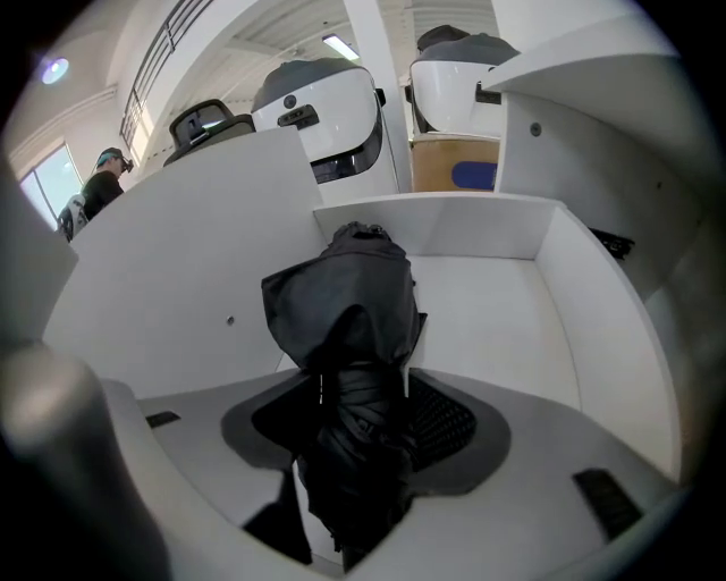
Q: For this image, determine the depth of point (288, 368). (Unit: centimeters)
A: approximately 16.0 cm
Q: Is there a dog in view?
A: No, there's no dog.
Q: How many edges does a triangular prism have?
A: A triangular prism has nine edges.
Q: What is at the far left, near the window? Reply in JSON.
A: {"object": "person wearing a cap and dark top"}
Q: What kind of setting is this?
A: It is a bright indoor space with white partitions and a railing high up.
